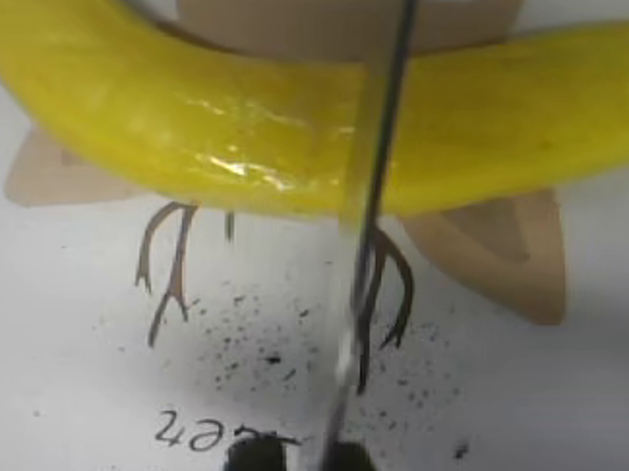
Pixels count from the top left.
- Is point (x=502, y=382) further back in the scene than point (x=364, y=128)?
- yes
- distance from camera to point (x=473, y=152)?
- 20.1 centimeters
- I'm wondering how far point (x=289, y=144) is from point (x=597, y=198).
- 8.2 centimeters
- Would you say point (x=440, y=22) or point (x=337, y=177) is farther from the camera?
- point (x=440, y=22)
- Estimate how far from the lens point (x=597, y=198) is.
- 23.4 centimeters
